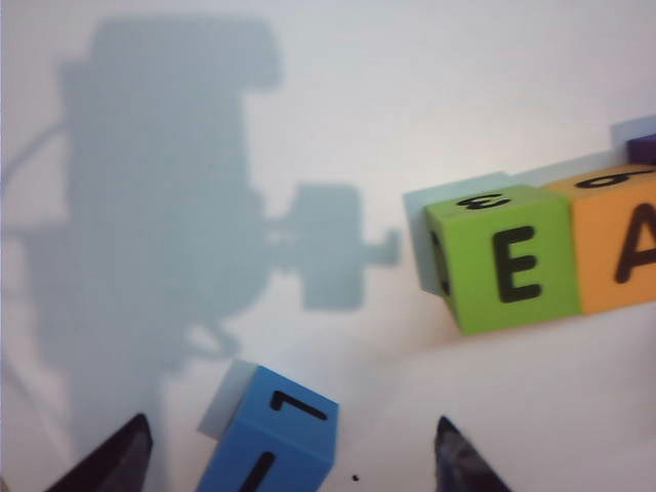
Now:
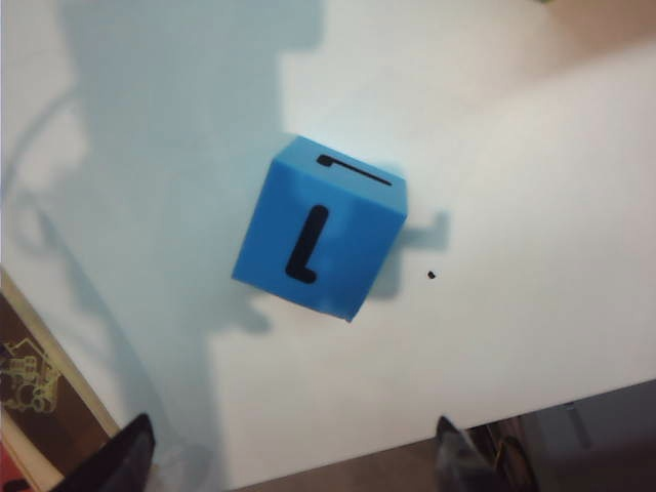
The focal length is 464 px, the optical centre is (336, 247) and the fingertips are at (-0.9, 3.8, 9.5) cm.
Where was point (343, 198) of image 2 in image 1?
[287, 449]
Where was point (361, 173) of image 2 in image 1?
[304, 409]
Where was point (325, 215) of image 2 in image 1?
[272, 460]
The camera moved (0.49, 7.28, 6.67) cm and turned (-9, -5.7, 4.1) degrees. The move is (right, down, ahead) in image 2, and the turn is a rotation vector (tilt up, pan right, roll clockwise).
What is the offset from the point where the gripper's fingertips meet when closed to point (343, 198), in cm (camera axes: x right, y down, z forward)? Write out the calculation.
In image 1: (287, 449)
Lens distortion: small
With the camera's turn undone = (287, 449) rotated by (9, 5.7, -4.1) degrees = (346, 368)
Parallax in y = 368 − 198 = 170 px
Pixels from centre = 368 − 247 = 121 px
Depth = (focal length × move down − pixels from centre × move ahead) / parallax = (464 × 7.28 − 121 × 6.67) / 170 = (3377.92 − 807.07) / 170 = 2570.85 / 170 = 15.1 cm
Right of the camera = (x − centre x) × depth / focal length = (343 − 336) × 15.1 / 464 = 0.2 cm
Down from the camera = (y − centre y) × depth / focal length = (198 − 247) × 15.1 / 464 = -1.6 cm
Offset = (right, down, depth) − fingertips = (0.2, -1.6, 15.1) − (-0.9, 3.8, 9.5) = (1.1, -5.4, 5.6) cm
Is that point where the fingertips would close? no
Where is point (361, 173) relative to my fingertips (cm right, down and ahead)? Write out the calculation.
In image 1: (304, 409)
Lens distortion: small
With the camera's turn undone = (304, 409) rotated by (9, 5.7, -4.1) degrees = (359, 331)
Parallax in y = 331 − 173 = 158 px
Pixels from centre = 331 − 247 = 84 px
Depth = (focal length × move down − pixels from centre × move ahead) / parallax = (464 × 7.28 − 84 × 6.67) / 158 = (3377.92 − 560.28) / 158 = 2817.64 / 158 = 17.8 cm
Right of the camera = (x − centre x) × depth / focal length = (361 − 336) × 17.8 / 464 = 1.0 cm
Down from the camera = (y − centre y) × depth / focal length = (173 − 247) × 17.8 / 464 = -2.8 cm
Offset = (right, down, depth) − fingertips = (1.0, -2.8, 17.8) − (-0.9, 3.8, 9.5) = (1.9, -6.6, 8.3) cm
Is that point where the fingertips would close? no
